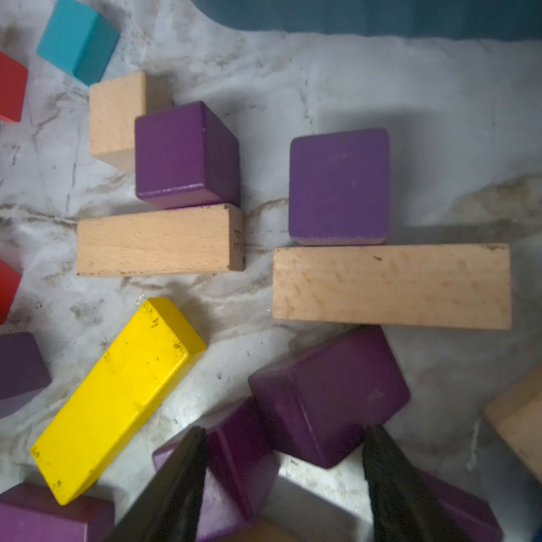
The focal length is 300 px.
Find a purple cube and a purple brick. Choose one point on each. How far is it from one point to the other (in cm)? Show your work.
Purple cube: at (186, 143), depth ≈ 10.5 cm
Purple brick: at (334, 390), depth ≈ 9.5 cm
Gap across the image ≈ 9.0 cm
Depth gap = 10.5 − 9.5 = 1.0 cm
Straight-line distance = √(gap across the image² + depth gap²) = √(9.0² + 1.0²) = 9.1 cm
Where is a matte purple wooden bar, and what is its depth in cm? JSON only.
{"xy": [29, 518], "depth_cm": 13.6}
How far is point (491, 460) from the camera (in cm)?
10.2
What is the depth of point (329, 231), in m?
0.089
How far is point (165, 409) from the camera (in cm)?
13.6
